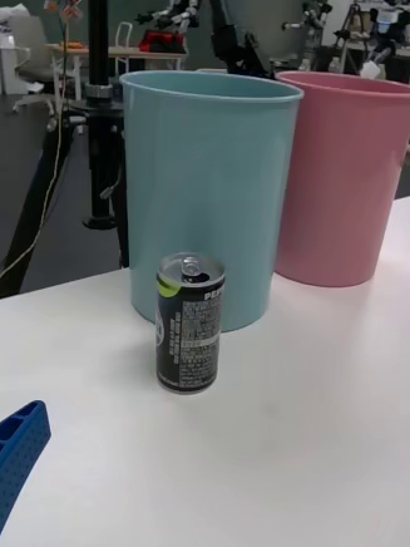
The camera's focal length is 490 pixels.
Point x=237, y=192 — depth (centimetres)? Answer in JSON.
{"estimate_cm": 41.2}
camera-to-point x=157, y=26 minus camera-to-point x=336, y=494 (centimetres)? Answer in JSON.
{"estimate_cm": 474.8}
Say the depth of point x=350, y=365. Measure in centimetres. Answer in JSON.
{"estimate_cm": 44.3}
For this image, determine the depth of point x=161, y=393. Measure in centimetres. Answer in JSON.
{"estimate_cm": 40.4}
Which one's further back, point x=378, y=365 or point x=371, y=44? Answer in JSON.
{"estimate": "point x=371, y=44"}
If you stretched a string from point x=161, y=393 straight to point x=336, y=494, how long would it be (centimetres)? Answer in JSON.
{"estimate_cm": 15.7}
